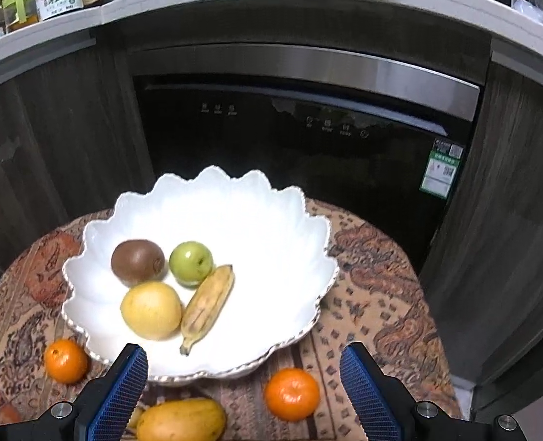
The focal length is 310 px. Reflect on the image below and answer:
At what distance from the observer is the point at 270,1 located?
0.351m

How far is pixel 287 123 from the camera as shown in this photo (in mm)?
467

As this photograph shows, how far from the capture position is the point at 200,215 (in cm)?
40.1

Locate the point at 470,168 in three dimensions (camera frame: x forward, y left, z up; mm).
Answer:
(367, -281, 82)

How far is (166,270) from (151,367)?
0.132m

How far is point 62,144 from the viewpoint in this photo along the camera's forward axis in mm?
473

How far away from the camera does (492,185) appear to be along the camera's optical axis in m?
0.359

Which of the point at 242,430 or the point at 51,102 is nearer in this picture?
the point at 242,430

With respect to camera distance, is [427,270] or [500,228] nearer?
[500,228]

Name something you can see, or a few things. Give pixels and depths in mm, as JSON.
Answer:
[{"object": "kiwi", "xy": [138, 261], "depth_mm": 308}, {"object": "scalloped bowl", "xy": [269, 230], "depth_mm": 375}, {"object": "tablecloth", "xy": [369, 300], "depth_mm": 327}, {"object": "mango", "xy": [184, 426], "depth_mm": 193}]

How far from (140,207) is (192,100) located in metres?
0.242

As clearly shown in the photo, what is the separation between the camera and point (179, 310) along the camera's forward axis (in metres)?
0.273

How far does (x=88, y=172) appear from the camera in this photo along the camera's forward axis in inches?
21.73

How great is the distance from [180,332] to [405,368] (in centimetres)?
23.1

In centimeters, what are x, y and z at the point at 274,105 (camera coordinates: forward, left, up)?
(45.7, -0.8, 17.9)

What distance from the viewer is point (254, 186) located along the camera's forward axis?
396 millimetres

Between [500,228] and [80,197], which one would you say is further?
[80,197]

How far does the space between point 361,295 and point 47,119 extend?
576 millimetres
